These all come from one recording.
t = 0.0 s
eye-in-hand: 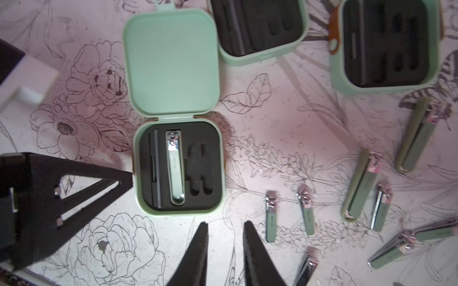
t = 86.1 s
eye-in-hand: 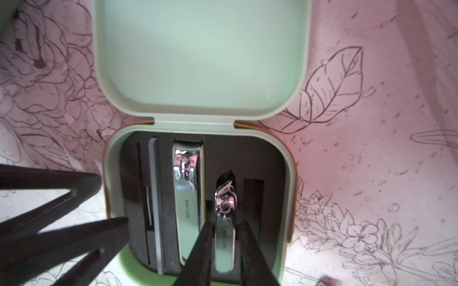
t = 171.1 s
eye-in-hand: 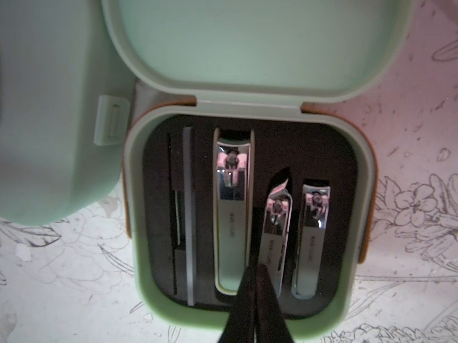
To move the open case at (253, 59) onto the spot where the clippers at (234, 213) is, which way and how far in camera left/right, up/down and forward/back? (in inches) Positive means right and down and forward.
[-0.4, +2.4, +0.5]
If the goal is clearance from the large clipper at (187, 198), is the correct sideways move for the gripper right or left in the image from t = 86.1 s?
right
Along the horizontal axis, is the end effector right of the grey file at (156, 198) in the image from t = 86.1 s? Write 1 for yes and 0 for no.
1
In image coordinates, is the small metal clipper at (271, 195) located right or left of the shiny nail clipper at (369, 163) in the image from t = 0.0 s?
left
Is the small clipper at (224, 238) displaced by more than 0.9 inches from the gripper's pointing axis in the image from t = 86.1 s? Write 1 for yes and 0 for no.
0
